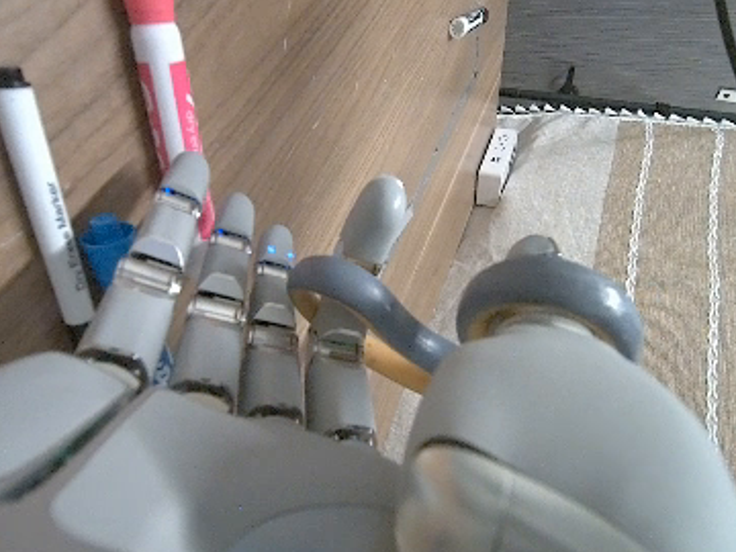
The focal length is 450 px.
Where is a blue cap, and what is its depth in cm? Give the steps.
Location: (107, 240)
Endpoints: (90, 268), (118, 220)
Size in the image = sqrt((118 - 90)^2 + (268 - 220)^2) = 56 px
True size: about 1.9 cm
Depth = focal length * true size / size in the image = 450 * 1.9 / 56 = 15.3 cm
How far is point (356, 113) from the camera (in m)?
0.341
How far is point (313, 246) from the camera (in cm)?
32.6
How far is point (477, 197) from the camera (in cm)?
86.1
